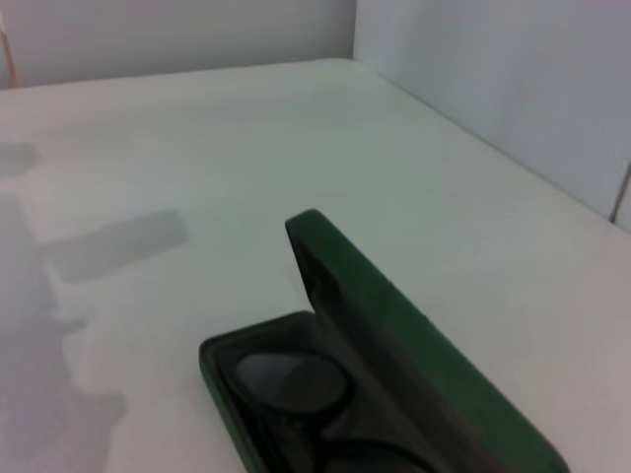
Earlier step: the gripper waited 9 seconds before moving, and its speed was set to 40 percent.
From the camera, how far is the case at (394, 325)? about 21.8cm
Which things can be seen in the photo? There is a green case, dark glasses, a white table and pale grey panels.
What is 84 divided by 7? 84 divided by 7 is 12.
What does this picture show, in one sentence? A dark green case with a pair of dark glasses inside sits on a white table next to pale grey panels.
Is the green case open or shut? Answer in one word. Open
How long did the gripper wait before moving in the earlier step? The gripper waited 9 seconds.
